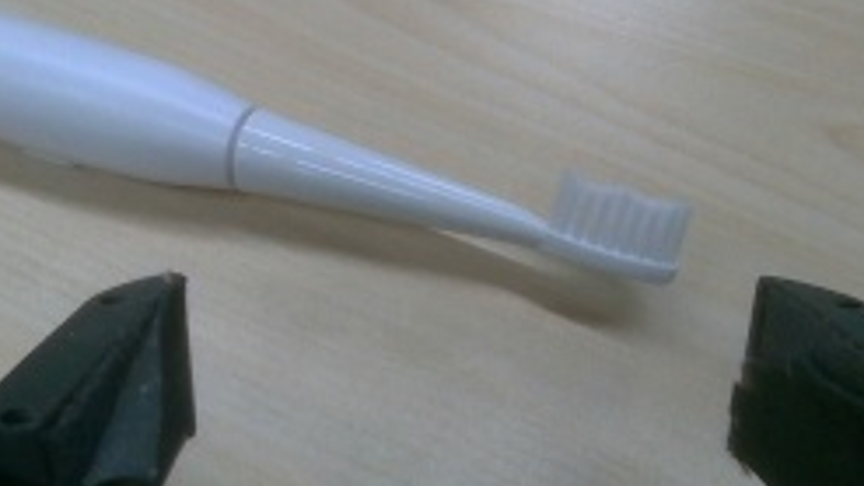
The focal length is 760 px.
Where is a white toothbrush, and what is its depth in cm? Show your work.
Pixel: (103, 110)
Endpoints: (142, 175), (172, 68)
Span in the image = sqrt((172 - 142)**2 + (175 - 68)**2) = 111 px
Real span ~ 2.2 cm
Distance = focal length * real span / span in the image = 760 * 2.2 / 111 = 15.1 cm
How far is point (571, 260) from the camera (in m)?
0.139
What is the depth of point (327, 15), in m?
0.183
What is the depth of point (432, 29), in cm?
18.1
